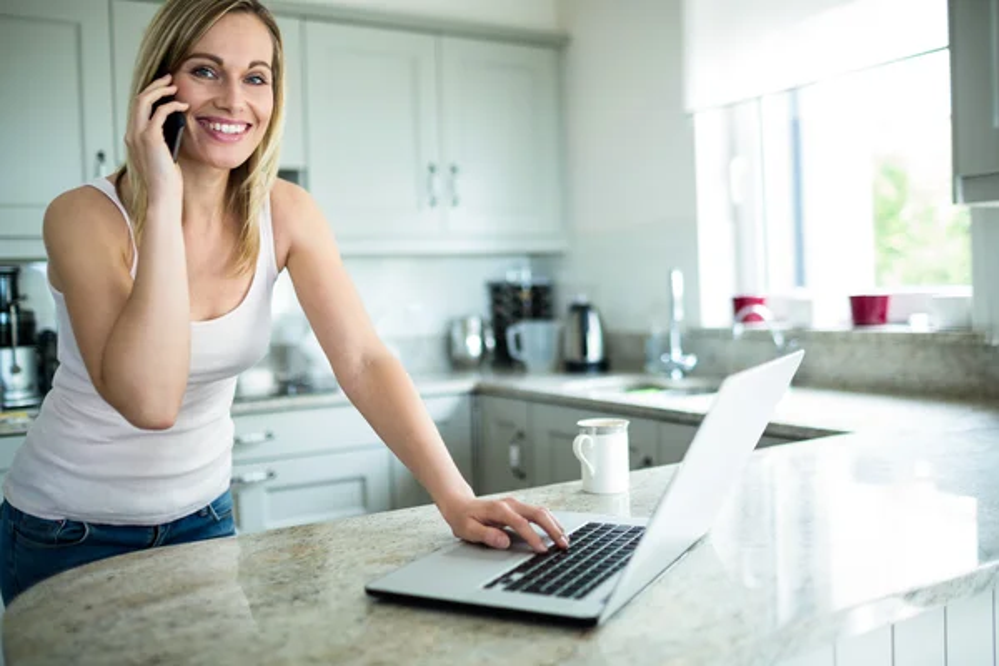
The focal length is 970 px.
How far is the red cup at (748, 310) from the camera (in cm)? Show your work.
Edges: (732, 305), (765, 305)
True size ≈ 10.3 cm
Size in pixels = 765 - 732 = 33 px
Distance = focal length * true size / size in pixels = 970 * 10.3 / 33 = 302.8 cm
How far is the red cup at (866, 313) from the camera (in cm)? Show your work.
Edges: (850, 310), (888, 310)
True size ≈ 10.3 cm
Size in pixels = 888 - 850 = 38 px
Distance = focal length * true size / size in pixels = 970 * 10.3 / 38 = 262.9 cm
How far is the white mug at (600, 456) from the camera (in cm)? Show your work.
Edges: (600, 418), (600, 494)
True size ≈ 10.6 cm
Size in pixels = 494 - 418 = 76 px
Distance = focal length * true size / size in pixels = 970 * 10.6 / 76 = 135.3 cm
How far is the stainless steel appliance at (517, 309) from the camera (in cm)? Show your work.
Edges: (511, 279), (511, 364)
True size ≈ 32.7 cm
Size in pixels = 364 - 279 = 85 px
Distance = focal length * true size / size in pixels = 970 * 32.7 / 85 = 373.2 cm
